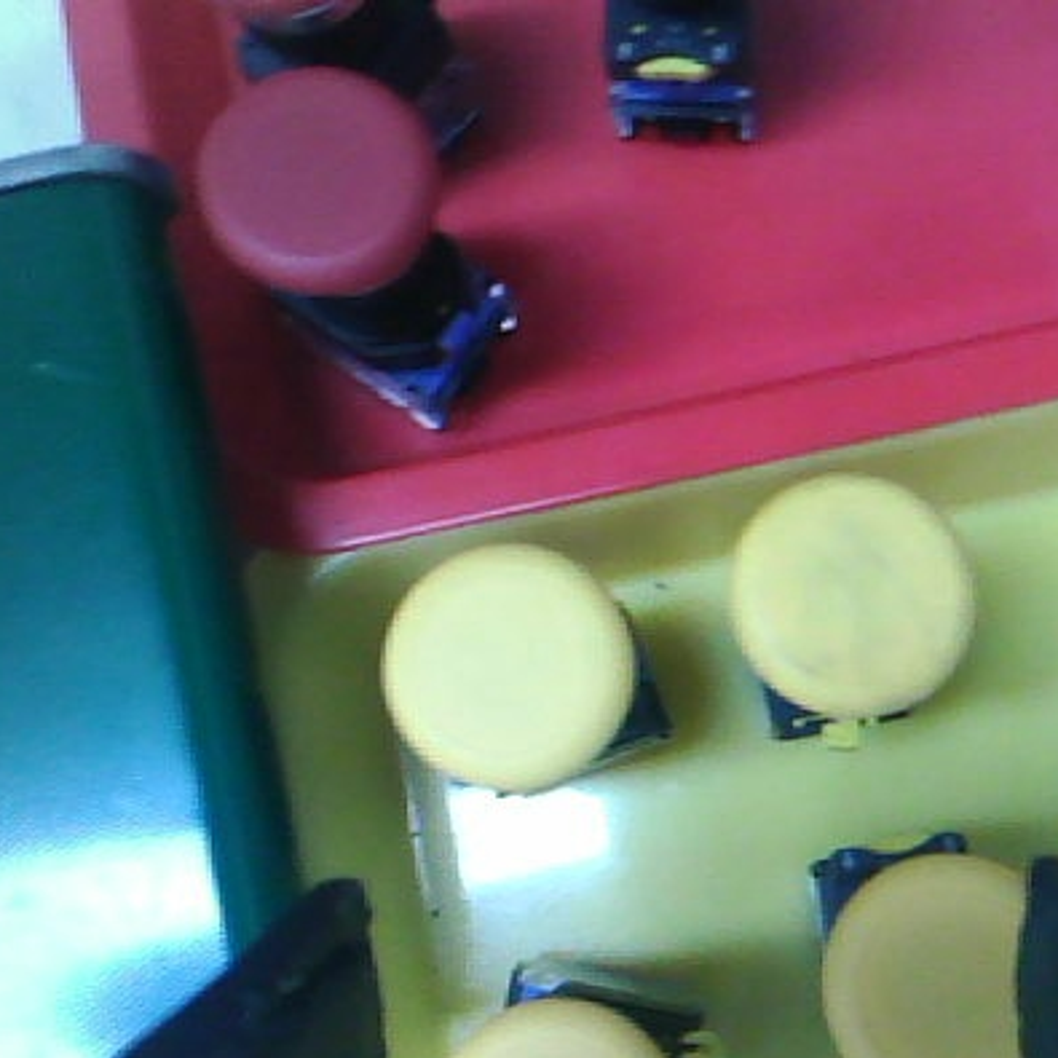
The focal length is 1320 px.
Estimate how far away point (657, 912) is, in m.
0.271
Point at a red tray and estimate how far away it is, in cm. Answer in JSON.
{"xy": [1005, 202], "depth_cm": 29.3}
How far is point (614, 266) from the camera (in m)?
0.293
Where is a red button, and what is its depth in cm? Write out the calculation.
Location: (314, 162)
Opposite edges: (199, 180), (437, 180)
Size in pixels = 437 - 199 = 238 px
Real size ≈ 3.8 cm
Depth = focal length × real size / size in pixels = 1320 × 3.8 / 238 = 21.1 cm
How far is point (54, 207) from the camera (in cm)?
22.4
